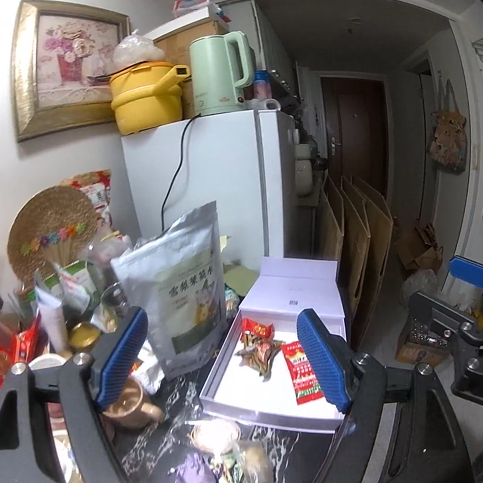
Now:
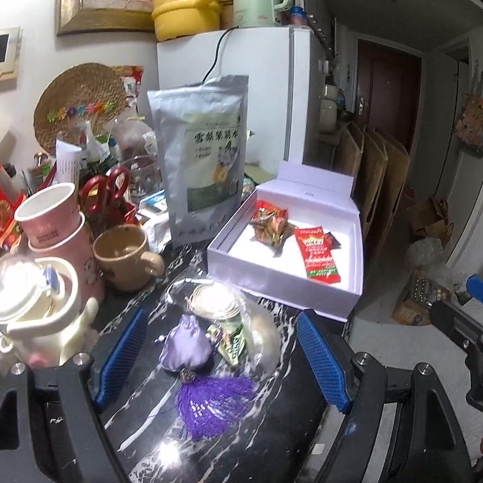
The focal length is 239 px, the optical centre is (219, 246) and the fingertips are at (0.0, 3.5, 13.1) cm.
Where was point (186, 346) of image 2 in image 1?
[194, 481]
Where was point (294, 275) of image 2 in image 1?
[280, 414]
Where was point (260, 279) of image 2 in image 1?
[250, 415]
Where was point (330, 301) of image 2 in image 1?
[317, 425]
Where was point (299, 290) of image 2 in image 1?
[288, 420]
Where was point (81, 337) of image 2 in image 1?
out of view
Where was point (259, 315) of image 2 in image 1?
[252, 451]
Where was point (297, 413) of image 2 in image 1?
out of view
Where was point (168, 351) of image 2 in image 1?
out of view
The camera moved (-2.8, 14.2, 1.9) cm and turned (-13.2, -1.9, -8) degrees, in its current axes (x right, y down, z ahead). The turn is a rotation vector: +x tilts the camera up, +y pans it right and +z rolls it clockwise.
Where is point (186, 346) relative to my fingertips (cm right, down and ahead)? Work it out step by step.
Match in image 1: (194, 481)
Lens distortion: too large to triangulate
Depth by eye ≈ 24.1 cm
Right of the camera ≈ -3.6 cm
Down from the camera ≈ 10.8 cm
Offset = (right, down, depth) - fingertips = (-3.6, 10.8, 24.1) - (0.0, 3.5, 13.1) = (-3.6, 7.3, 11.0) cm
Between the fingers? no
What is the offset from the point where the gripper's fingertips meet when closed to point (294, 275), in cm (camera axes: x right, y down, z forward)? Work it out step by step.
Match in image 1: (280, 414)
Lens distortion: too large to triangulate
Depth by eye ≈ 28.9 cm
Right of the camera ≈ 9.4 cm
Down from the camera ≈ 3.6 cm
Offset = (right, down, depth) - fingertips = (9.4, 3.6, 28.9) - (0.0, 3.5, 13.1) = (9.4, 0.1, 15.8) cm
Between the fingers? no
